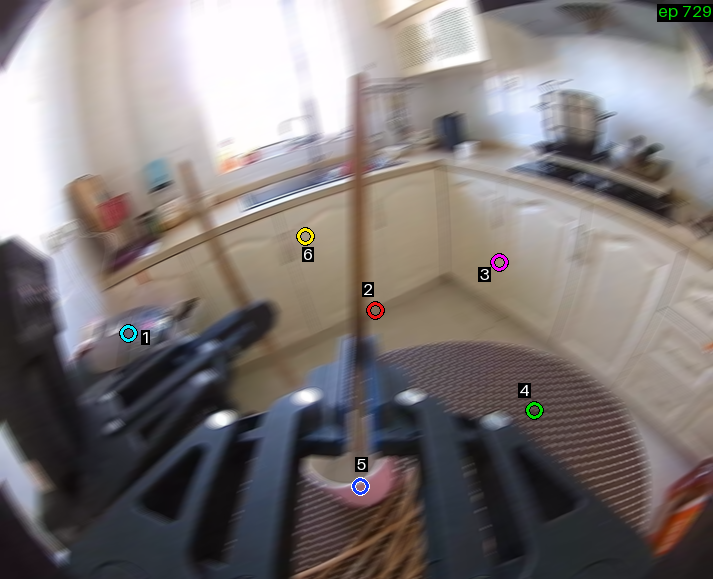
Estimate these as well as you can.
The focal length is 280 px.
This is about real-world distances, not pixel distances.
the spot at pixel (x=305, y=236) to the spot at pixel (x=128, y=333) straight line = 818 millimetres.
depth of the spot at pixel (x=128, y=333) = 448 millimetres.
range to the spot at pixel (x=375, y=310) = 1512 millimetres.
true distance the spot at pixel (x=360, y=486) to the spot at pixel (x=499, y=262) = 1243 millimetres.
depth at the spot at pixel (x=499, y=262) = 1190 millimetres.
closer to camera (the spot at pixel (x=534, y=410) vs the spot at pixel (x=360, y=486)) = The spot at pixel (x=360, y=486).
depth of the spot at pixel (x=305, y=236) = 1148 millimetres.
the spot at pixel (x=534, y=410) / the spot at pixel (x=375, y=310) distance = 1238 millimetres.
